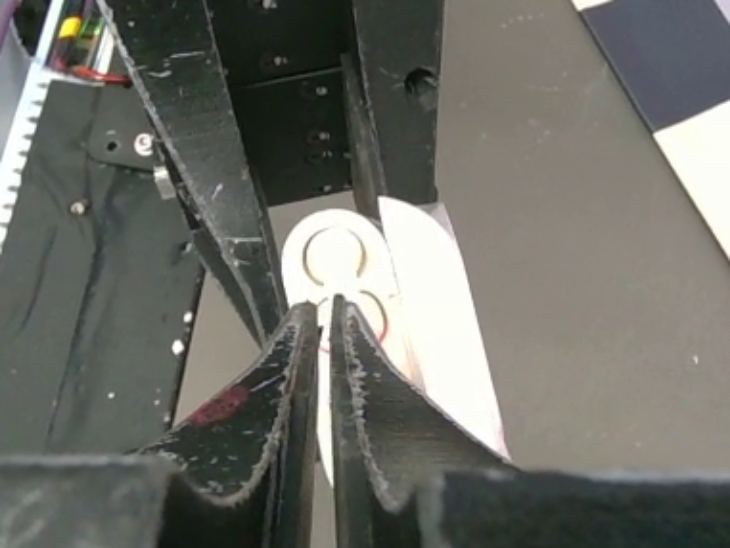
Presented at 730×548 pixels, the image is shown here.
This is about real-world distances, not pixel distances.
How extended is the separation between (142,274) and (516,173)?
0.227 meters

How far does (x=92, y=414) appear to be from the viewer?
0.406 metres

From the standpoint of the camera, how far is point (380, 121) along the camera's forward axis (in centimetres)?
16.6

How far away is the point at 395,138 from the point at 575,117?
326 mm

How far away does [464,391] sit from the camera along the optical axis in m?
0.148

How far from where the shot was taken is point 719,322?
443mm

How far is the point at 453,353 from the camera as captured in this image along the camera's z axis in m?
0.149

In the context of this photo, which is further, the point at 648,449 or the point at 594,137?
the point at 594,137

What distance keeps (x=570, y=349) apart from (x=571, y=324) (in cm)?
1.4

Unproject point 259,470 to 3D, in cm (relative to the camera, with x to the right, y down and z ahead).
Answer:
(-1.0, 1.8, 7.1)

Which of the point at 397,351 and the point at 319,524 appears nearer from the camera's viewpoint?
the point at 319,524

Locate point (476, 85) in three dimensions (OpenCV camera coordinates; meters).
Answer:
(0.069, -0.117, 0.461)

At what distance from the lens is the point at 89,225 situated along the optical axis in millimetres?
423

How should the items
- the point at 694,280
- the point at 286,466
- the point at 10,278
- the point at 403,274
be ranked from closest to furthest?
the point at 286,466 < the point at 403,274 < the point at 10,278 < the point at 694,280

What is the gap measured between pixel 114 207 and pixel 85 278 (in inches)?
1.71

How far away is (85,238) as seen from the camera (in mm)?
421

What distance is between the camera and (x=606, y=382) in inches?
17.02

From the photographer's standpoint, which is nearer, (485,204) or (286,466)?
(286,466)

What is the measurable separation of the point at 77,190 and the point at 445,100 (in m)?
0.225

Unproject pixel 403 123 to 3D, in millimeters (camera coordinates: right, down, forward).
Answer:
(9, -34, 167)

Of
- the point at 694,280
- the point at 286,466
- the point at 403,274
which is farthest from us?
the point at 694,280

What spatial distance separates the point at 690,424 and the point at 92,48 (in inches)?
16.26

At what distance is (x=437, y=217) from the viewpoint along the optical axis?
165 millimetres
